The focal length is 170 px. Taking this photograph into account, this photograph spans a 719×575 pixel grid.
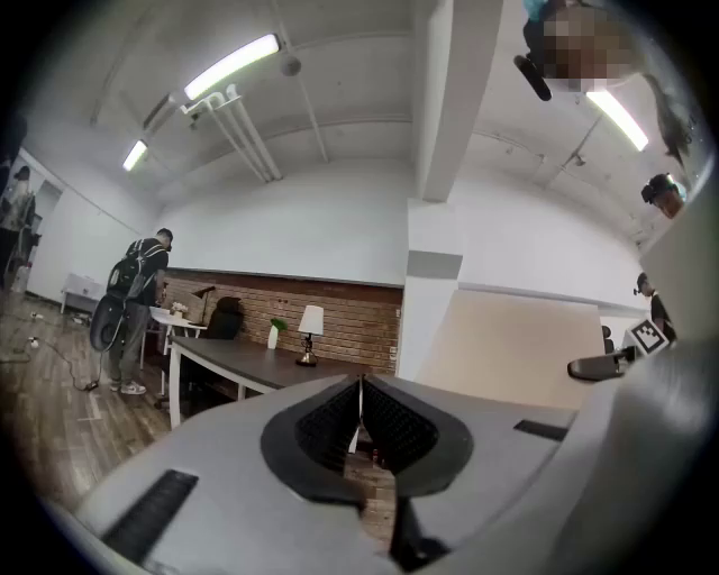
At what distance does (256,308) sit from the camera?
1.66 meters

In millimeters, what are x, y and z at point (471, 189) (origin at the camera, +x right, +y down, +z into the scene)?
(1256, -1122, 1581)

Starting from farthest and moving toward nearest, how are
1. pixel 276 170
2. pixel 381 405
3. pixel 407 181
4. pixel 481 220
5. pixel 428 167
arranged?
1. pixel 276 170
2. pixel 407 181
3. pixel 481 220
4. pixel 428 167
5. pixel 381 405

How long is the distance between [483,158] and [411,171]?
3.439ft

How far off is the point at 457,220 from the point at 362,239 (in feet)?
2.84

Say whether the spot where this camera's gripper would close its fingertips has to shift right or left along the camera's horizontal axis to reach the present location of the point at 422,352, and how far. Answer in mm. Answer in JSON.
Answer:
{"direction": "right", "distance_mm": 444}

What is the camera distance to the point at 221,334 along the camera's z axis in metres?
1.42

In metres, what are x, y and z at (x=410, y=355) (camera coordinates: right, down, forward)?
(0.361, 0.499, 1.164)

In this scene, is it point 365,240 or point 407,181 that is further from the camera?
point 407,181

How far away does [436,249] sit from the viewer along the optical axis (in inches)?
47.53

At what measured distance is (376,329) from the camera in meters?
1.45

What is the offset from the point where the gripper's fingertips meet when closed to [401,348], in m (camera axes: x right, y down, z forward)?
(0.289, 0.400, 1.079)

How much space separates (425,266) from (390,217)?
0.66 metres

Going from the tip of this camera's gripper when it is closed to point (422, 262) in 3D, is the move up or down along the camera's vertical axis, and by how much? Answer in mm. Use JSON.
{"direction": "up", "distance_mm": 248}

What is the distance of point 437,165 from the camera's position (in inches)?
41.42

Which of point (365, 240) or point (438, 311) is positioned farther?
point (365, 240)

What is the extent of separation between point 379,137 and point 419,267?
171.5 cm

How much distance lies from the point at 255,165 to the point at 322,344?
2505mm

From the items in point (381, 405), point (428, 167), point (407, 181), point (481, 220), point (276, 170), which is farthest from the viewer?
point (276, 170)

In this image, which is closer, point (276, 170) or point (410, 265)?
point (410, 265)

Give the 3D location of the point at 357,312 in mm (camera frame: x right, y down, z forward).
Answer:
(-30, 230, 1511)

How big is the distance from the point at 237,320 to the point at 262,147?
2.09 meters

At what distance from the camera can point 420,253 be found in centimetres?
122.6

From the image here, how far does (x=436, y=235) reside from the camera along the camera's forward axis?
1.24 m

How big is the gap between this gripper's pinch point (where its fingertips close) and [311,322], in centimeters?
103.7

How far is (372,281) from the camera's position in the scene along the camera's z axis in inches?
56.61

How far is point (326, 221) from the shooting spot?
168.2cm
